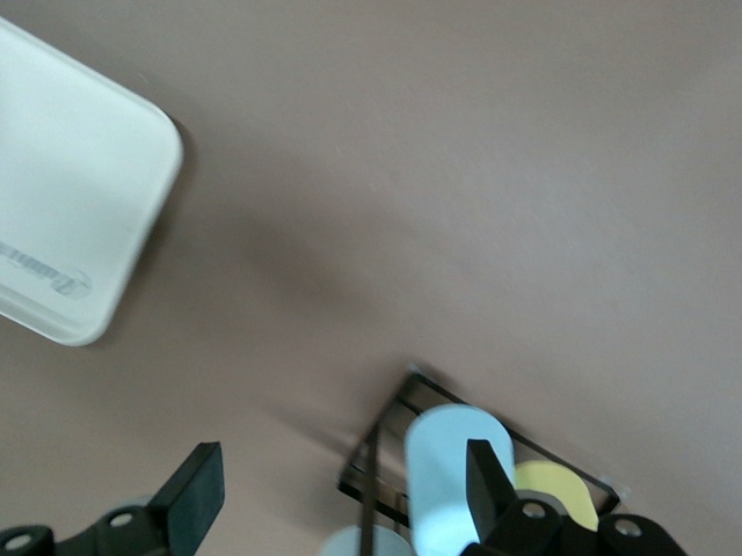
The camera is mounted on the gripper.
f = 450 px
[request] quick check: the tray located at <71, 207> left or right of the tool tip
[reply] left
[request] Along the gripper frame's vertical axis, how far is the tray located at <71, 207> from where the gripper points (centimetres)? Use signs: + is up.
[reply] 10.7
[request] In gripper-forward terms, how far away is the tray located at <71, 207> from the tips (centimetres)?
[reply] 21.8
